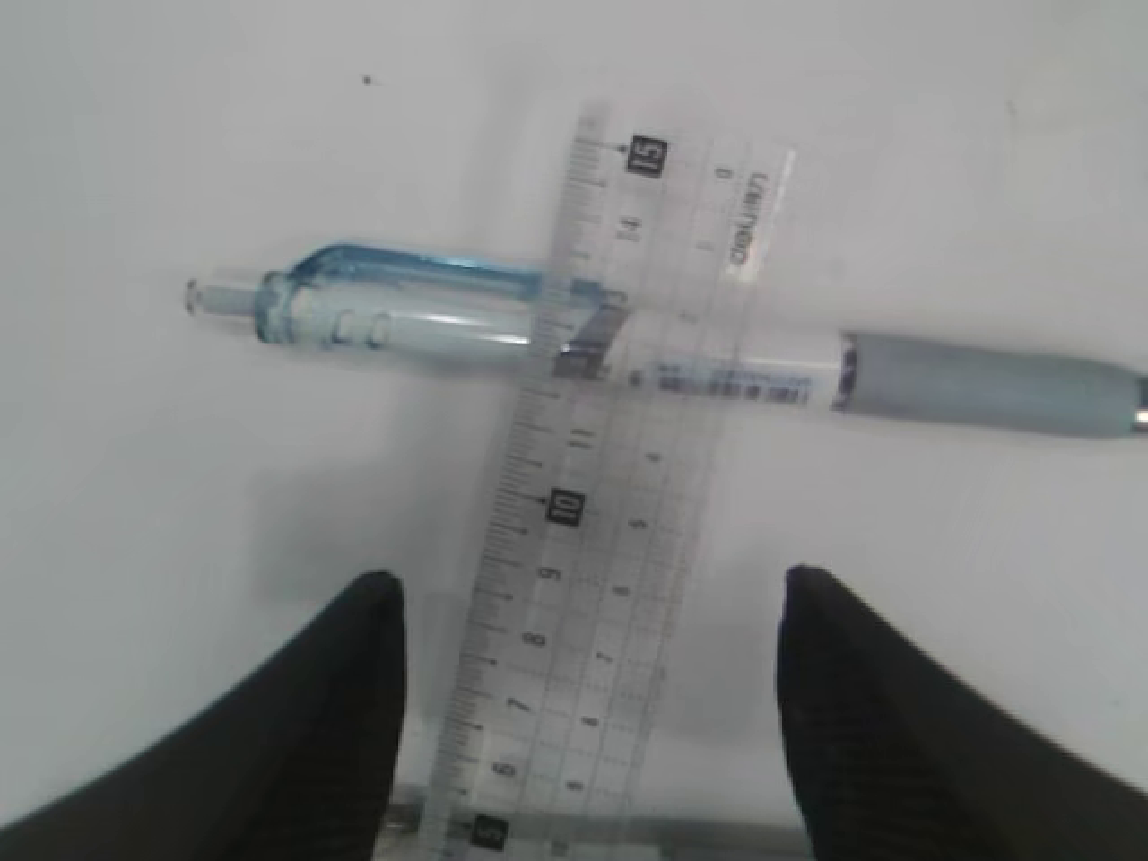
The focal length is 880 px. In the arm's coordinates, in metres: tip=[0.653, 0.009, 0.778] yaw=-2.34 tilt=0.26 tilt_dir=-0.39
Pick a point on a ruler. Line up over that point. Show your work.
Ruler: at (592, 540)
Going straight down, the gripper lands at: (598, 604)
Gap right in the picture ≈ -0.001 m
Gap up in the picture ≈ 0.010 m
Picture right, in the arm's axes = (cos(yaw), sin(yaw)) = (cos(-2.34), sin(-2.34)) = (-0.696, -0.718)
Picture up, in the arm's axes = (-sin(yaw), cos(yaw)) = (0.718, -0.696)
Move = gap right * picture right + gap up * picture up = -0.001 * (-0.696, -0.718) + 0.010 * (0.718, -0.696) = (0.008, -0.006) m
New position = tip + move = (0.653, 0.009) + (0.008, -0.006) = (0.661, 0.003) m
Distance to move = sqrt(0.008^2 + (-0.006)^2) = 0.010 m
Lined up before the move (within 0.02 m)? 0.010 < 0.02, so yes
